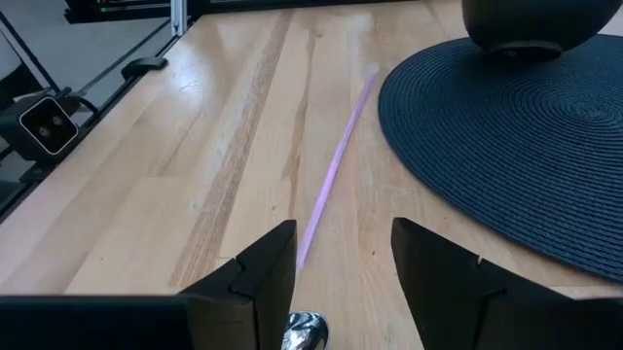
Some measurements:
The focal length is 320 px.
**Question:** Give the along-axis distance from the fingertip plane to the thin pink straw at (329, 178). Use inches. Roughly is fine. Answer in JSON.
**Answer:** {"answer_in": 6}

